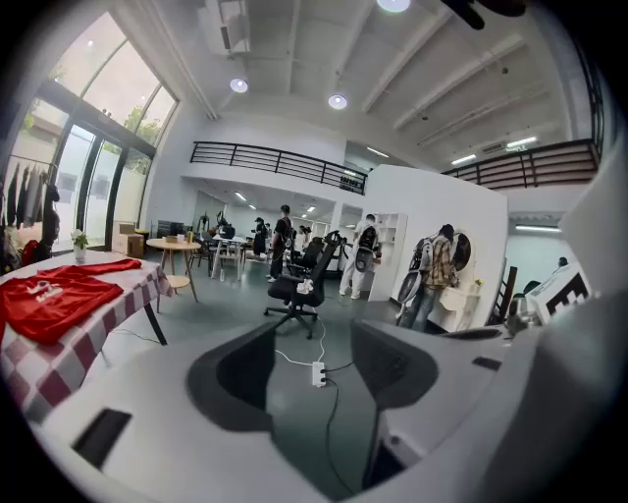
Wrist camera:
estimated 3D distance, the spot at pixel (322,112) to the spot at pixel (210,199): 5.965 m
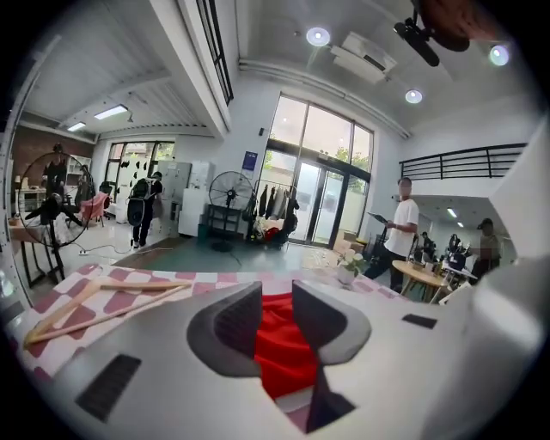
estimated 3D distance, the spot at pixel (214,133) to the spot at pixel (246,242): 2.646 m
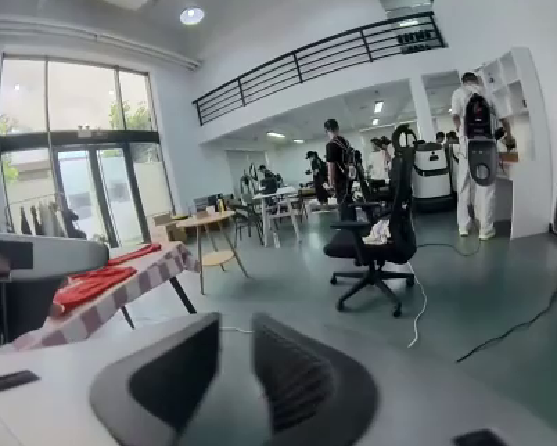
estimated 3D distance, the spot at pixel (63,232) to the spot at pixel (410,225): 4.259 m
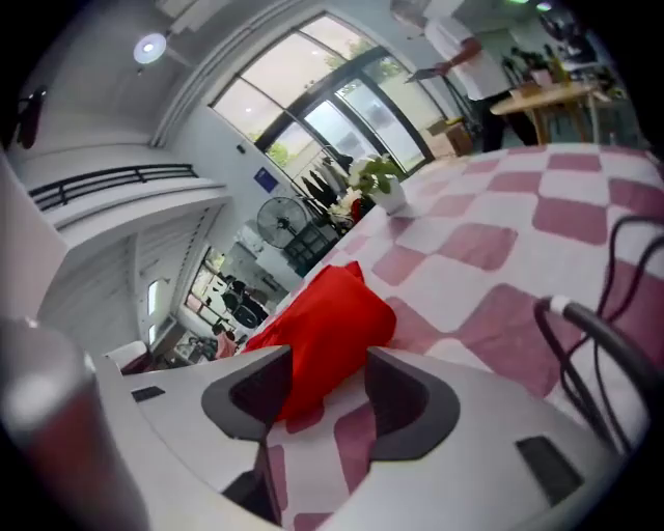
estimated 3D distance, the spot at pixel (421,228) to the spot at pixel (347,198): 2.964 m
